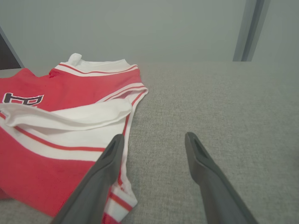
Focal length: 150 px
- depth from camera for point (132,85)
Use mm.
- 215mm
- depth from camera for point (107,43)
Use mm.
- 615mm
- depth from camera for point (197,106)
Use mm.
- 184mm
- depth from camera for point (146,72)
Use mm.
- 271mm
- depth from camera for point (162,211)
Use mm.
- 102mm
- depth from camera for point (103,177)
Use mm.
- 71mm
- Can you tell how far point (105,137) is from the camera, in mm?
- 143mm
